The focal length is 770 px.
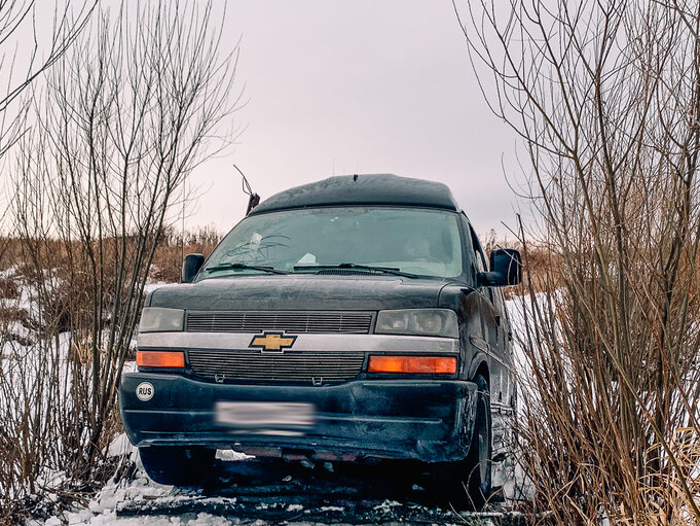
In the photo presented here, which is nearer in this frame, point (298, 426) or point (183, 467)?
point (298, 426)

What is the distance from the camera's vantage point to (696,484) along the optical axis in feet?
8.31

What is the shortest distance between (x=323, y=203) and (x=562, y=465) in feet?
7.50

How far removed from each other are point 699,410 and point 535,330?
1235 mm

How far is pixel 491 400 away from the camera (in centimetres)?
410

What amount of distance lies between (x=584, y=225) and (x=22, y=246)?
393 cm

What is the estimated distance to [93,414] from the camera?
517 centimetres

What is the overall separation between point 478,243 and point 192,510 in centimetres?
269

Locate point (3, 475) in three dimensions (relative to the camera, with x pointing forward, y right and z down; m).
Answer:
(4.41, -2.09, 1.27)

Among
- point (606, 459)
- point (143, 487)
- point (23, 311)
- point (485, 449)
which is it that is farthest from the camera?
point (23, 311)

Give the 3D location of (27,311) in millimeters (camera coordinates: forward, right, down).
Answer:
(6207, -2677, 397)

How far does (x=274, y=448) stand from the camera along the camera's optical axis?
3685 mm

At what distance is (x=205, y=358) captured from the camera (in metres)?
3.82

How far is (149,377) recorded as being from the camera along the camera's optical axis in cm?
385

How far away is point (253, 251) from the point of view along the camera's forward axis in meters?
4.78

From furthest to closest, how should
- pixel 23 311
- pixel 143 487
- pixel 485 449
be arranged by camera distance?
1. pixel 23 311
2. pixel 143 487
3. pixel 485 449

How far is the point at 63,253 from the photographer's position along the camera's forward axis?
18.9ft

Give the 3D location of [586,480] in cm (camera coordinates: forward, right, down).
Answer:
(353, 107, 99)

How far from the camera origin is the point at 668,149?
327 centimetres

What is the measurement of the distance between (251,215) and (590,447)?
2.80m

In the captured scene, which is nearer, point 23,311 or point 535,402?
point 535,402

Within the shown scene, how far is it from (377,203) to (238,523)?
2155 mm

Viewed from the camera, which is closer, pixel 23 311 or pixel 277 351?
pixel 277 351
